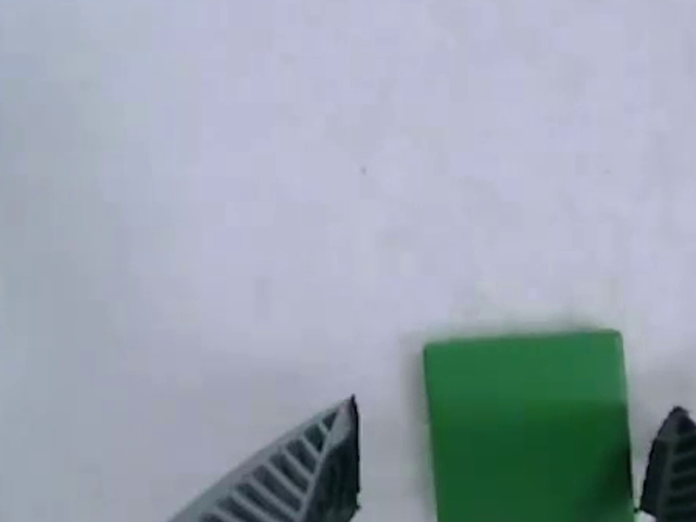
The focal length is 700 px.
The spot at (197, 36) vs the spot at (616, 439): how much deeper into the scene is the first? Answer in meters.
0.028 m
Tell me how far into the scene the spot at (344, 17) sits, measured from the camera. Answer in meters.
0.139 m
Which is farther from the spot the photo was taken from, the spot at (309, 504) or the spot at (248, 315)?
the spot at (248, 315)
Can you tell how far the spot at (566, 305) is from the camera? Answer in meters.
0.128 m
If I'm looking through this camera, how far away is the spot at (574, 140)? Answer in meters.
0.128 m
So how far is the spot at (248, 315) from the spot at (616, 439)? Answer in meters.
0.074 m
